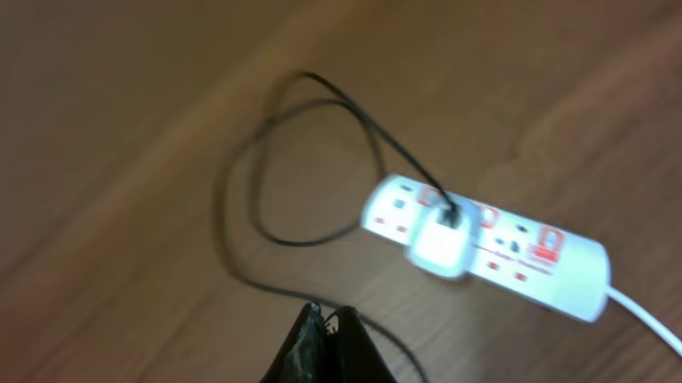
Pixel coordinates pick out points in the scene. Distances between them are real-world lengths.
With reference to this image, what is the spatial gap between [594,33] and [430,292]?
32.0 cm

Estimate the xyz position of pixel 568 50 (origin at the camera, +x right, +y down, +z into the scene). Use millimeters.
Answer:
(240, -149, 388)

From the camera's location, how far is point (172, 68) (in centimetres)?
49.5

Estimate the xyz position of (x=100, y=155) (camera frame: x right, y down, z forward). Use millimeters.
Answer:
(-337, -51, 508)

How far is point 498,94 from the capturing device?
0.395 metres

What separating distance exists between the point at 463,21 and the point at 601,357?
1.220 ft

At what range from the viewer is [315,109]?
1.522 feet

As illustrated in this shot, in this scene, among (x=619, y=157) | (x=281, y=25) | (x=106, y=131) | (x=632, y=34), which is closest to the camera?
(x=619, y=157)

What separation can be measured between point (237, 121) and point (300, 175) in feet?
0.440

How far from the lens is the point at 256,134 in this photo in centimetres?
47.9

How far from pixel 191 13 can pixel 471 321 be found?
48.0 centimetres

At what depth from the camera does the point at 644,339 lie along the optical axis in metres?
0.289

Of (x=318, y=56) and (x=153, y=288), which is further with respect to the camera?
(x=318, y=56)

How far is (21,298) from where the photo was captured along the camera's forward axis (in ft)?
1.676

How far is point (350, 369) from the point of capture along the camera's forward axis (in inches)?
2.46

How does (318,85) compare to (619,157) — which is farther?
(318,85)

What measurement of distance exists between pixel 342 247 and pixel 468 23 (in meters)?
0.303

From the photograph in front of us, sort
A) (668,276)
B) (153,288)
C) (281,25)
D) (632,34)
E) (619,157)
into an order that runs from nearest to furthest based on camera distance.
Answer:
(668,276)
(619,157)
(632,34)
(153,288)
(281,25)

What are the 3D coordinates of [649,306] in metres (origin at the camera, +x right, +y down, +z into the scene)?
(0.245, 0.091, 0.295)

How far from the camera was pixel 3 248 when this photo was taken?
1.664ft

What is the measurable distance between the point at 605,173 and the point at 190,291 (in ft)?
1.469

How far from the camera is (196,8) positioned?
463 mm

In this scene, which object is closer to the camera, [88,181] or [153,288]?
[153,288]
